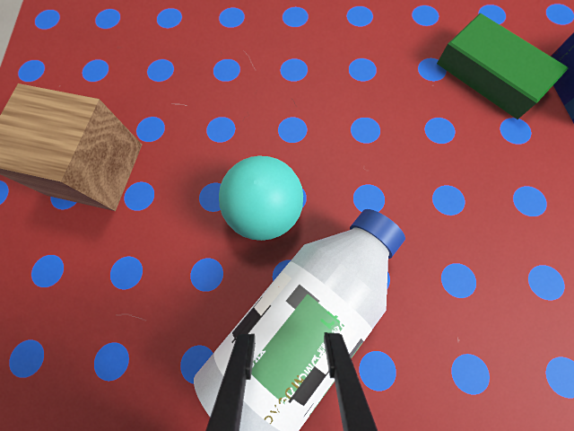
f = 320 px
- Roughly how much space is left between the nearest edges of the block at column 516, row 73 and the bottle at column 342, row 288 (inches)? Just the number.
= 5.6
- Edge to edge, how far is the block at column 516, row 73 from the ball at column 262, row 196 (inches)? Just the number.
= 6.2
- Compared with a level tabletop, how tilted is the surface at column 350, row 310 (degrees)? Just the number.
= 23
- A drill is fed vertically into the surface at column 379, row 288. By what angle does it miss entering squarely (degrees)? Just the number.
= 51
